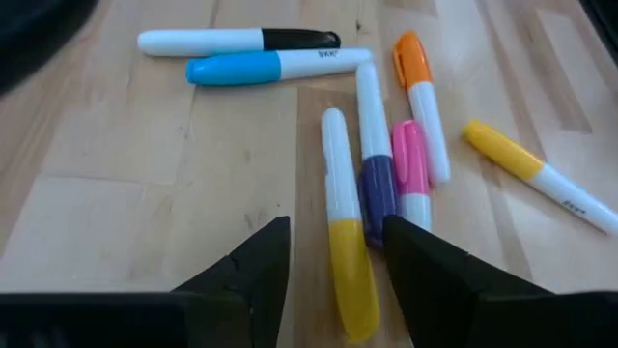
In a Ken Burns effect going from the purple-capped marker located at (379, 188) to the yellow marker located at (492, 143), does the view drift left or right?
right
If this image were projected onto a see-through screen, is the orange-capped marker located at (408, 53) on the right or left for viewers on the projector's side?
right
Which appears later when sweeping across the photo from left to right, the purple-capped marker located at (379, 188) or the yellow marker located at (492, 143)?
the yellow marker
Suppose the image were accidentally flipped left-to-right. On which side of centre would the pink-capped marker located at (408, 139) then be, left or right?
left
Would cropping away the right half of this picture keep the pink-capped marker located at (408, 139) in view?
no
